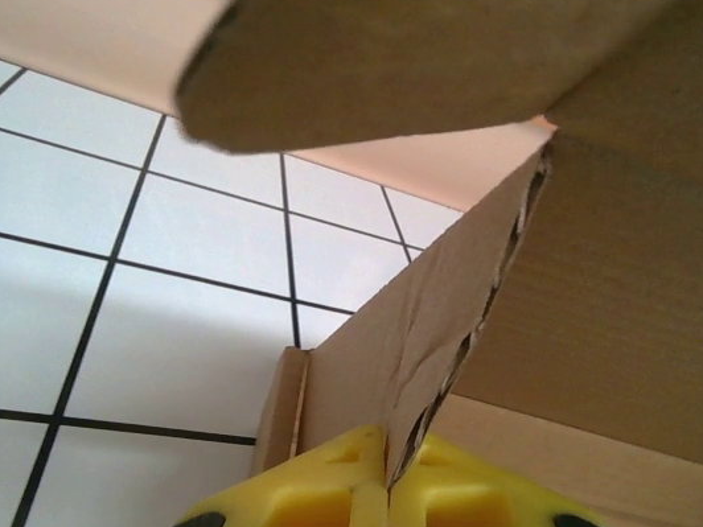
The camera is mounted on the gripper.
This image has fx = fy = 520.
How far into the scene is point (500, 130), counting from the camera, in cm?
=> around 52.8 centimeters
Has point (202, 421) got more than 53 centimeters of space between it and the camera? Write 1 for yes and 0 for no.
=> 0
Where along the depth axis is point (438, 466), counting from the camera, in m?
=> around 0.077 meters
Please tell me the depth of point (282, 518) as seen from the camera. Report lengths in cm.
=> around 7.2 centimeters
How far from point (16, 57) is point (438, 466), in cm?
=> around 48.4 centimeters
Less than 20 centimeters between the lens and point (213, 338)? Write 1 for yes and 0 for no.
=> 0
